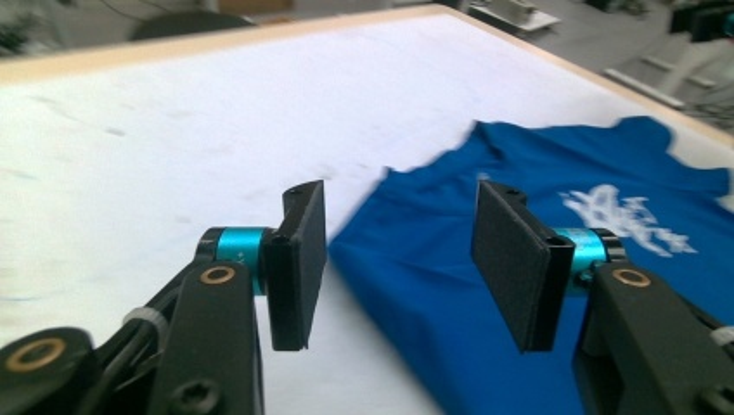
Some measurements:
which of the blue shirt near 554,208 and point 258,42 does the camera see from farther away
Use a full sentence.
For the blue shirt near 554,208 versus point 258,42, the deeper object is point 258,42.

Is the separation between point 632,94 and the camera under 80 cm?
yes

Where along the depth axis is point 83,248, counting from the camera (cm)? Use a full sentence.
From the lens, point 83,248 is about 19 cm away.

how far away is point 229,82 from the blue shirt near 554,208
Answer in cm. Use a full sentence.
As the crow flies, the blue shirt near 554,208 to point 229,82 is 29 cm.

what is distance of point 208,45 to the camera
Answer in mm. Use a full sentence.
The z-distance from the camera to point 208,45 is 378 mm.

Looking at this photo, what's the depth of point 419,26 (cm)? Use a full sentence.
In this image, the depth of point 419,26 is roughly 53 cm.

